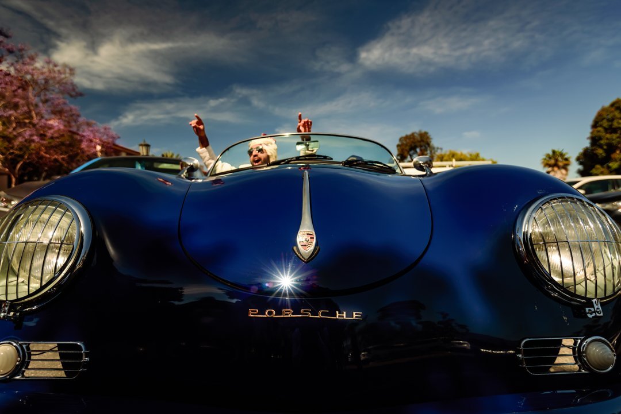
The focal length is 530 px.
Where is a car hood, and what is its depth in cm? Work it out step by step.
Pixel: (272, 219)
Edge pixels: (179, 231), (431, 227)
Apparent size = sqrt((431 - 179)^2 + (231 - 227)^2) = 252 px
Real size ≈ 76.1 cm
Distance = focal length * real size / apparent size = 530 * 76.1 / 252 = 160.1 cm
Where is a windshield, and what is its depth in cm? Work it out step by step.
Pixel: (307, 154)
Edge pixels: (218, 157), (391, 154)
Apparent size = sqrt((391 - 218)^2 + (157 - 154)^2) = 173 px
Real size ≈ 93.7 cm
Distance = focal length * real size / apparent size = 530 * 93.7 / 173 = 287.1 cm
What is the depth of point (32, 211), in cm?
160.5
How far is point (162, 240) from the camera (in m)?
1.591
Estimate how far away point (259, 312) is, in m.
1.419
